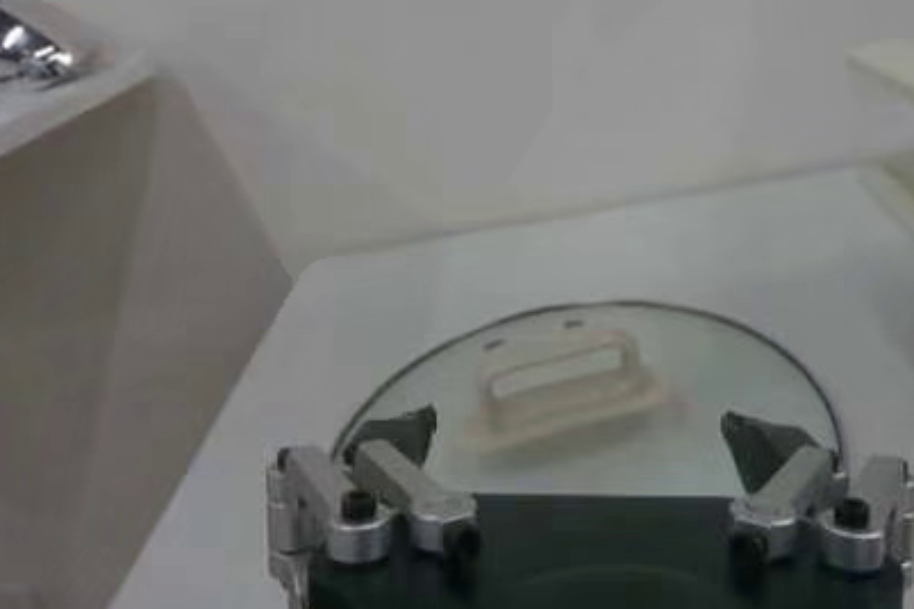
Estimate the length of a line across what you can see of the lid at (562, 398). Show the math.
Physical span: about 27.3 cm
Opposite edges: (371, 398), (824, 398)
Span in the image = 824 - 371 = 453 px
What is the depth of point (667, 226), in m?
0.618
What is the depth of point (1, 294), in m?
0.699
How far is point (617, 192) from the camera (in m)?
0.670
